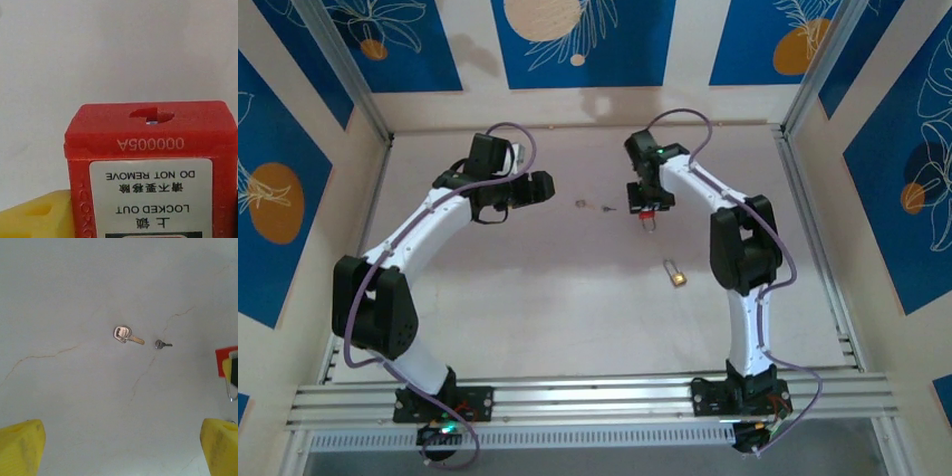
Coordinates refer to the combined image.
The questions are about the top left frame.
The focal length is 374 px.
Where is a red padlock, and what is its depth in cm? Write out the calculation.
Position in the image: (154, 197)
Edges: (71, 204), (235, 200)
Apparent size = √((235 − 71)² + (204 − 200)²) = 164 px
Real size ≈ 3.7 cm
Distance from the camera = focal length × real size / apparent size = 374 × 3.7 / 164 = 8.4 cm
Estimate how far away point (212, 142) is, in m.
0.080
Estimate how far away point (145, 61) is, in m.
0.145
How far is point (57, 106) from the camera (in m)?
0.148
